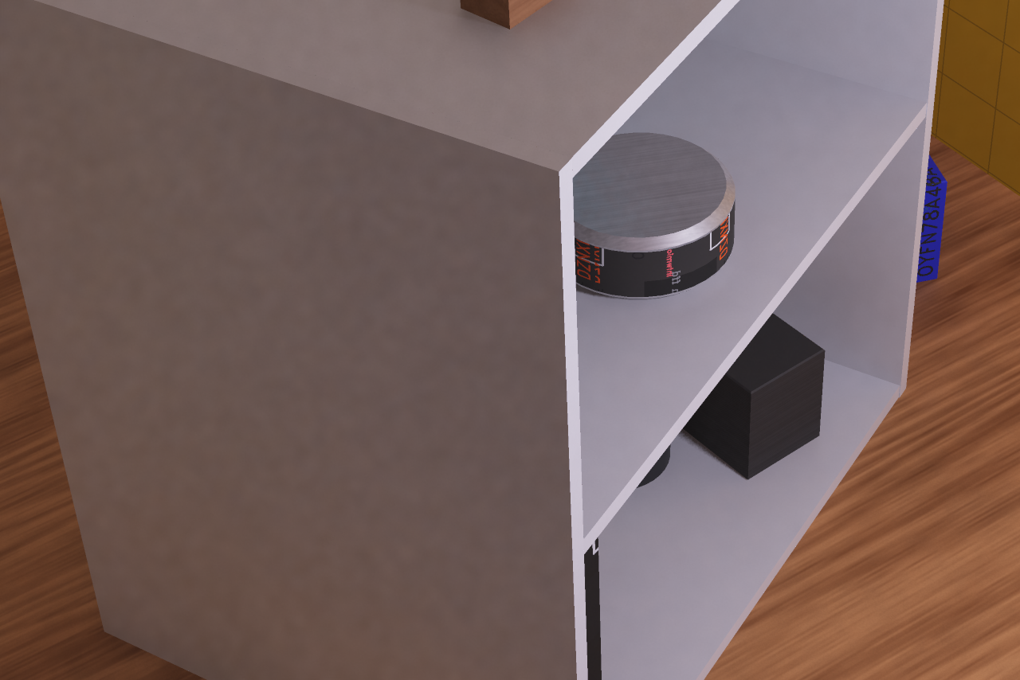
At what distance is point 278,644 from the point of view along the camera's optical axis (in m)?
1.04

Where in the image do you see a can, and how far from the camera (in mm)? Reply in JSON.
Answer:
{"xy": [651, 217], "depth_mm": 982}

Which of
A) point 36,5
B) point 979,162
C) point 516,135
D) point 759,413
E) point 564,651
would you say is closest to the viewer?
point 516,135

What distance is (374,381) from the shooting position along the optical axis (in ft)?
2.89

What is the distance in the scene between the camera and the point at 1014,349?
1252 millimetres

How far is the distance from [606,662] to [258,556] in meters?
0.19

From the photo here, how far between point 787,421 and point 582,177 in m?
0.23

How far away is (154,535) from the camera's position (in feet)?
3.42

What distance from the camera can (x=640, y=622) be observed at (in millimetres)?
1100

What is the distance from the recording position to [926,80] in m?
1.09

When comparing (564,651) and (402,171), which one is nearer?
(402,171)

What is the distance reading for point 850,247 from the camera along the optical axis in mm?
1180

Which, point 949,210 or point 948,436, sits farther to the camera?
point 949,210

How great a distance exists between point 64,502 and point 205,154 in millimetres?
391

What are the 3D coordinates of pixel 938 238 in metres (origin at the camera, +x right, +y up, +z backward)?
(0.242, 0.057, -1.279)

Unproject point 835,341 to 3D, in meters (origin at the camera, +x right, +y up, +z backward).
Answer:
(0.177, -0.001, -1.227)

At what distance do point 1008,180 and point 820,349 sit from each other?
58.3 cm

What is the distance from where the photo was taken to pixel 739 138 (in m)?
1.08
